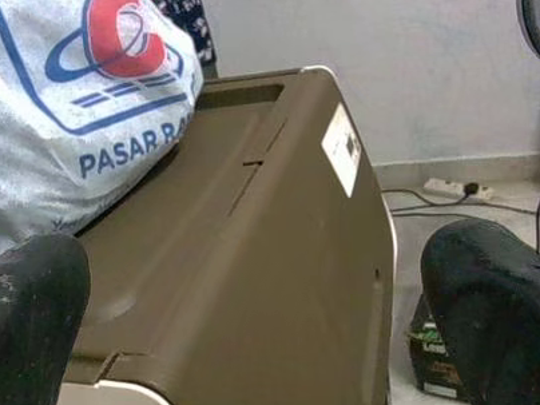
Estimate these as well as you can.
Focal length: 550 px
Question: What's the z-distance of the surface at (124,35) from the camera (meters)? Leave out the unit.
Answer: 0.342

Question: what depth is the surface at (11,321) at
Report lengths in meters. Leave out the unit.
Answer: 0.064

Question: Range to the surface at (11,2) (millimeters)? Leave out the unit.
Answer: 298

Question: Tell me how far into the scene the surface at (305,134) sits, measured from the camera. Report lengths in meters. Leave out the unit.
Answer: 0.386

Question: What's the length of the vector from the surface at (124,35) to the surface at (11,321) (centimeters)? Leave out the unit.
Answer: 30.9

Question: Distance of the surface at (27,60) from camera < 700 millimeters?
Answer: yep

